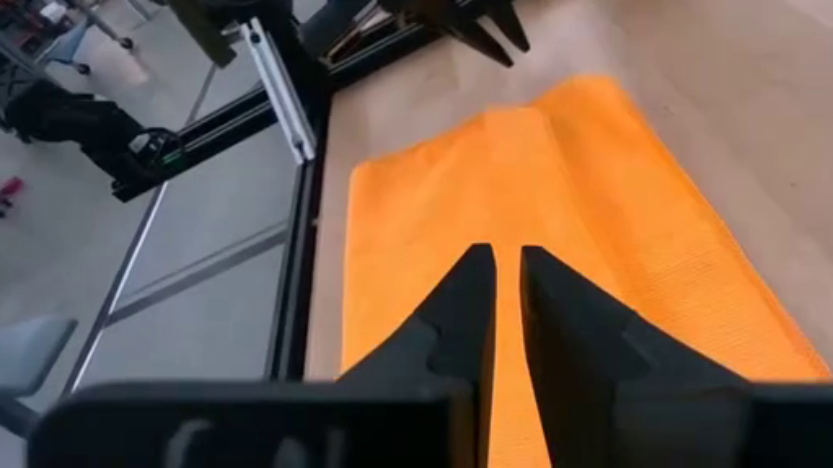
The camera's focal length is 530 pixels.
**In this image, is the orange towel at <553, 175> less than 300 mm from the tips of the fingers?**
yep

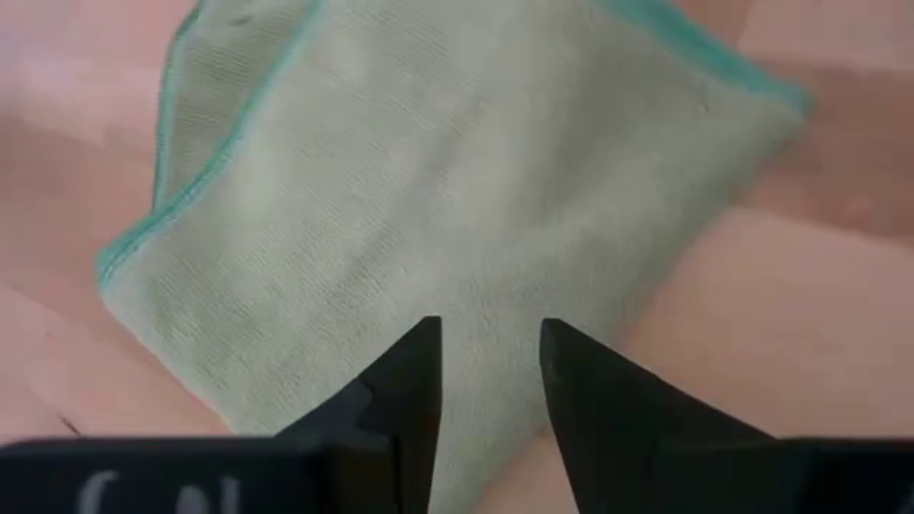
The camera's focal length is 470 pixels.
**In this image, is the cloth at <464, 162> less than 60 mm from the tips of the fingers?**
nope

